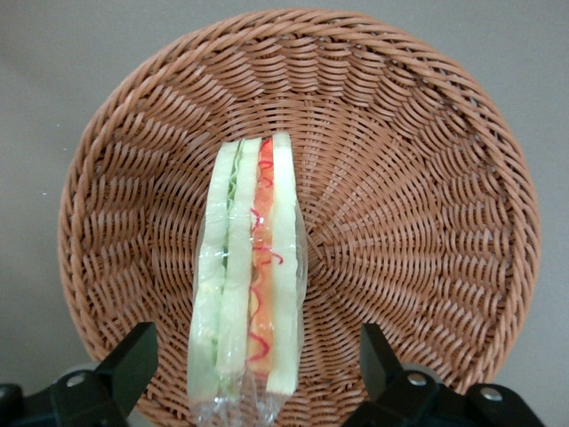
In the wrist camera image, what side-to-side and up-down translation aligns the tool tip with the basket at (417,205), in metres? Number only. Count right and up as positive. 0.105, 0.047
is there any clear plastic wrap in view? yes, there's clear plastic wrap in view.
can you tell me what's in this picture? a plastic-wrapped sandwich with white bread and green and orange fillings lies in a round brown wicker basket on a grey surface, with two black gripper fingers at the bottom edge.
